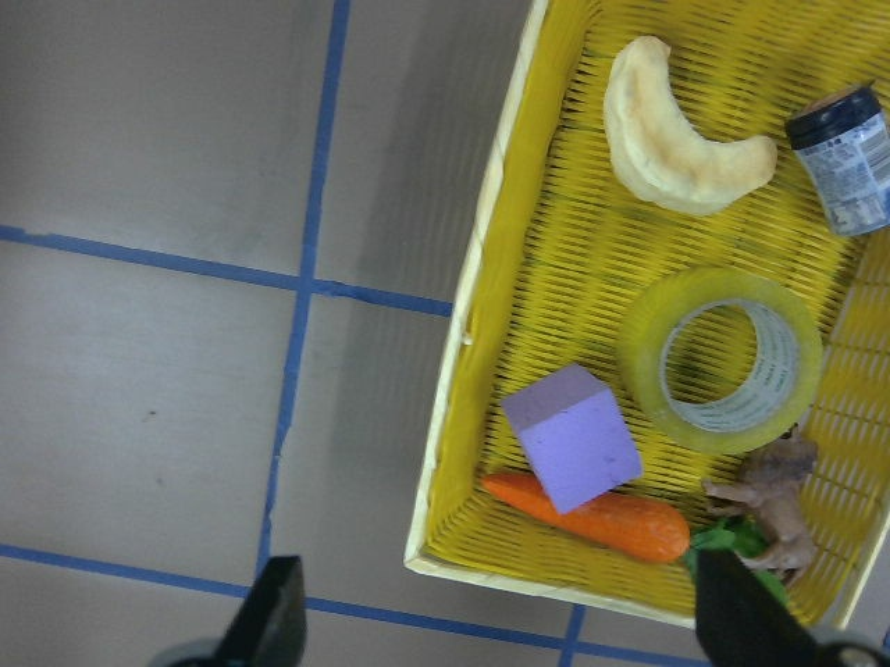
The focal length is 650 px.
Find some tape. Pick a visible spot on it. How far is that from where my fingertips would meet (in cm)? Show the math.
Where the fingertips would meet: at (495, 567), depth ≈ 16.0 cm
Tape: at (730, 424), depth ≈ 39.6 cm
Forward = object depth - fingertip depth = 39.6 - 16.0 = 23.6 cm
Right of the fingertips ≈ 16.2 cm
Down from the fingertips ≈ -0.3 cm
Straight-line distance = sqrt(forward^2 + right^2 + down^2) = sqrt(23.6^2 + 16.2^2 + (-0.3)^2) = 28.6 cm
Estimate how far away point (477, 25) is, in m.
0.398
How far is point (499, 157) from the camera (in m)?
0.350
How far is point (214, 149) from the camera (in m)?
0.415
